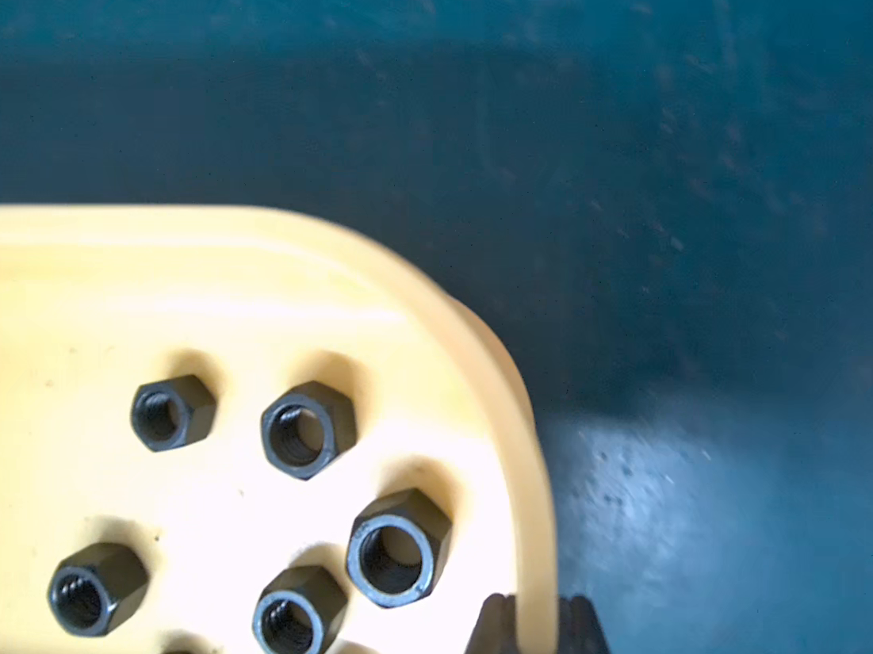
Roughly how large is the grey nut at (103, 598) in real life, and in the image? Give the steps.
Real size ≈ 2.2 cm
Edge pixels: (75, 553), (119, 624)
Size in the image = √((119 - 75)² + (624 - 553)²) = 84 px
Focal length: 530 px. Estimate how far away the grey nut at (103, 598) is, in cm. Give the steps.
Depth = focal length · real size / size in the image = 530 · 2.2 / 84 = 13.9 cm
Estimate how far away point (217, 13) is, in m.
0.14
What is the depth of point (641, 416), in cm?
14.3
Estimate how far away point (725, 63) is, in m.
0.13
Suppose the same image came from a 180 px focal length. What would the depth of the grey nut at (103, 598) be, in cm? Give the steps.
Depth = focal length · real size / size in the image = 180 · 2.2 / 84 = 4.7 cm
